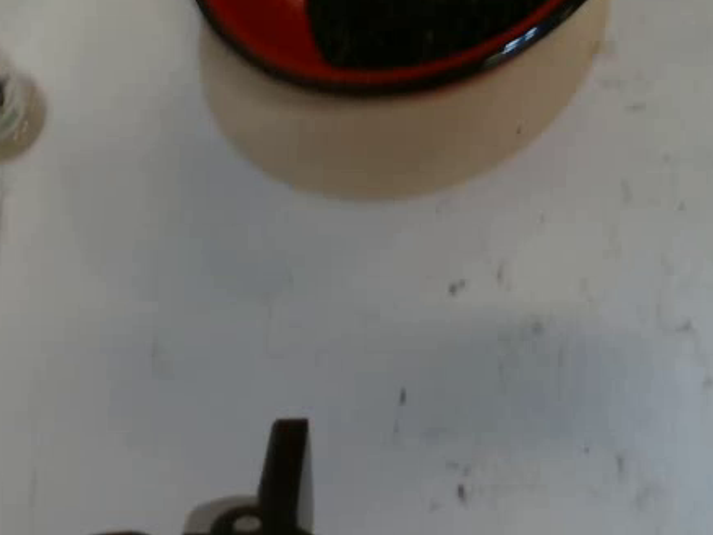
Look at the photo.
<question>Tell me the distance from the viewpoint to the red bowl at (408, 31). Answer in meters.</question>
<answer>Estimated at 0.367 meters.</answer>
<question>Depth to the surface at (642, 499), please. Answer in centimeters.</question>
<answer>Roughly 30.2 centimeters from the viewpoint.</answer>
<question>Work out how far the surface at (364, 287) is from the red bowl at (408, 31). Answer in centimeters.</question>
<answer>Roughly 9.8 centimeters.</answer>
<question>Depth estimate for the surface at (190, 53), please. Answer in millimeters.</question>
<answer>Estimated at 408 millimeters.</answer>
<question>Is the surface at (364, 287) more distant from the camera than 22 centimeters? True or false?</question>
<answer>true</answer>
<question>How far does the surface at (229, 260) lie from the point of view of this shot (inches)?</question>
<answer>Roughly 14.5 inches.</answer>
